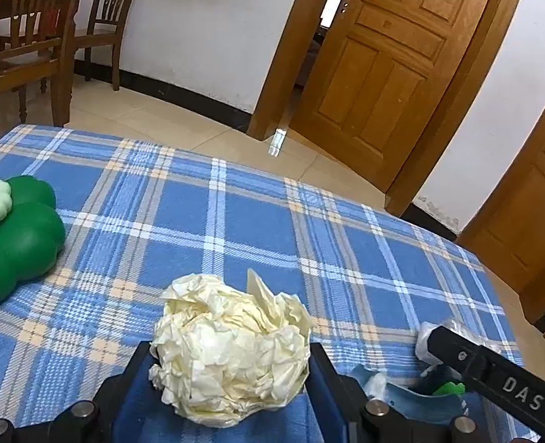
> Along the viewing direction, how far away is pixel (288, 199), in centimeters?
26.8 cm
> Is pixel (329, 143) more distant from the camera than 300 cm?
no
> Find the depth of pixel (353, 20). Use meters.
1.555 m
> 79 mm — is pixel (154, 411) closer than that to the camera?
no
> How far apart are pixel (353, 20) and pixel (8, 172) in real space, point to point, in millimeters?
1949 mm
